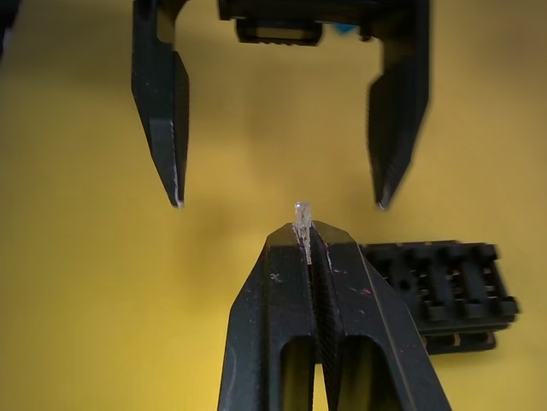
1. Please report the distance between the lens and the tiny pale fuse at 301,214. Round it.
roughly 10 cm
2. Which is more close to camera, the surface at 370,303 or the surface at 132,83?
the surface at 370,303
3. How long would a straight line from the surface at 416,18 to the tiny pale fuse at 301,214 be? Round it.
roughly 8 cm
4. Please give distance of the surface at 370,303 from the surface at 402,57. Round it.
roughly 10 cm
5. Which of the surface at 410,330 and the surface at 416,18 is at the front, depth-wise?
the surface at 410,330
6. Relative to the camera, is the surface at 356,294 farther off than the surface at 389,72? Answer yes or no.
no
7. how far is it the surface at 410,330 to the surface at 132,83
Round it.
roughly 11 cm
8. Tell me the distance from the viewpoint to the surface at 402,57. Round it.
roughly 12 cm
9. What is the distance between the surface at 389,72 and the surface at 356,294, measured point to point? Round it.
roughly 10 cm
